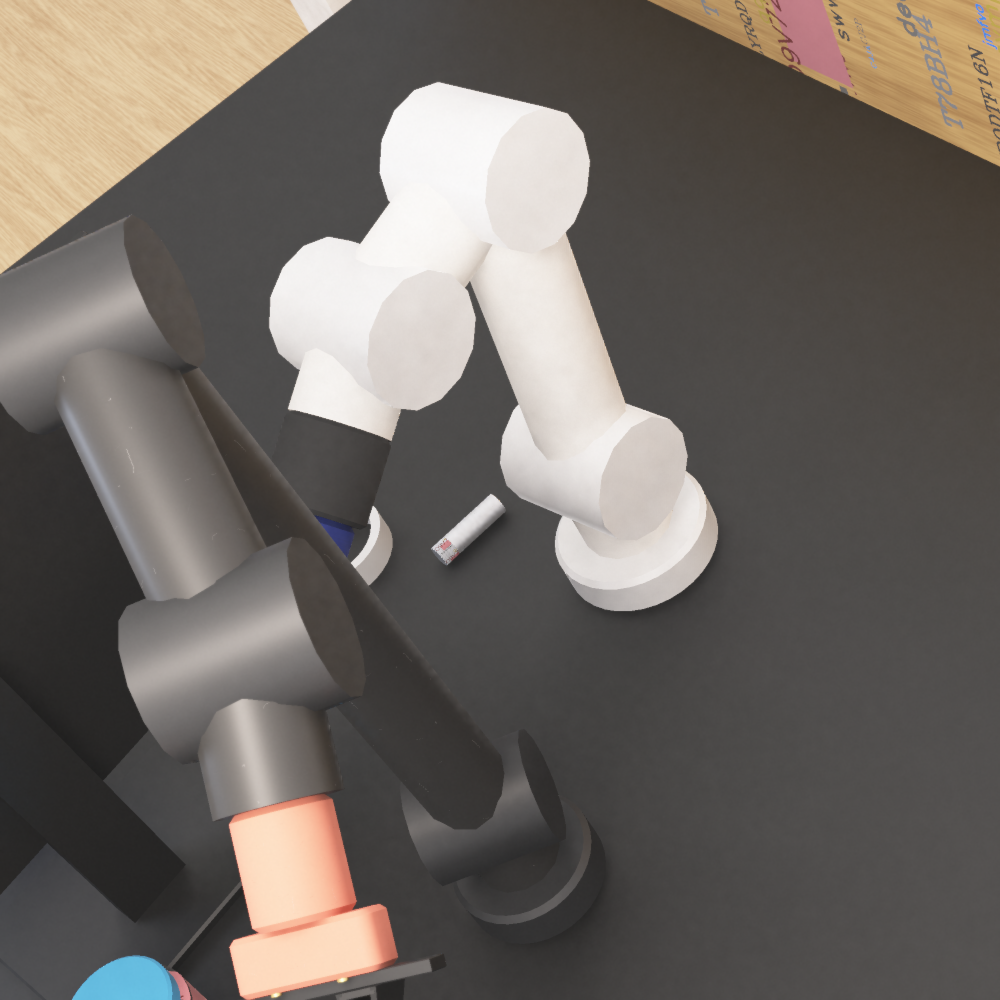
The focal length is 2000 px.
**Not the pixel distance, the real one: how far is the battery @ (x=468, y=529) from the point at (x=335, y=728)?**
roughly 0.6 feet

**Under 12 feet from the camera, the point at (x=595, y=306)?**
yes

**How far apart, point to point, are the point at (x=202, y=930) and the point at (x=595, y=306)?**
roughly 2.0 feet

